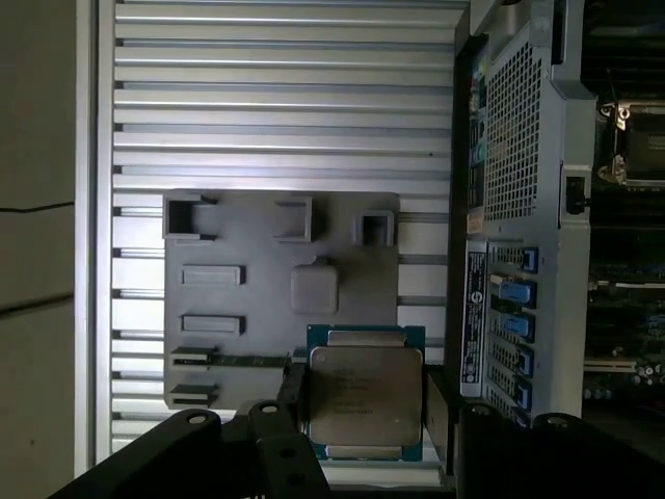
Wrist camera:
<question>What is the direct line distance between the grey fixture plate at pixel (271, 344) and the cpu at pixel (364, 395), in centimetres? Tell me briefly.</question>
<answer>About 24.3 cm.</answer>
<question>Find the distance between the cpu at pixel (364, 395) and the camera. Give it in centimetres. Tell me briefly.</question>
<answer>Roughly 15.5 cm from the viewpoint.</answer>
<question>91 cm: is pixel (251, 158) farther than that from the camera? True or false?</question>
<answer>false</answer>
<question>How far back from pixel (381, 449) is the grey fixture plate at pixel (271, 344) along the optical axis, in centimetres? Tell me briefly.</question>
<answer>About 22.9 cm further away.</answer>
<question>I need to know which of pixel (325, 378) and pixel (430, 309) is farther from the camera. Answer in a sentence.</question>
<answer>The farther one is pixel (430, 309).</answer>
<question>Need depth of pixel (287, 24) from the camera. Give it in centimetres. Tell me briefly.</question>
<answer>38.2 cm.</answer>
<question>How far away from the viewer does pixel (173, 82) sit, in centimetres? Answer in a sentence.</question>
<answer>It's roughly 38.5 cm from the lens.</answer>
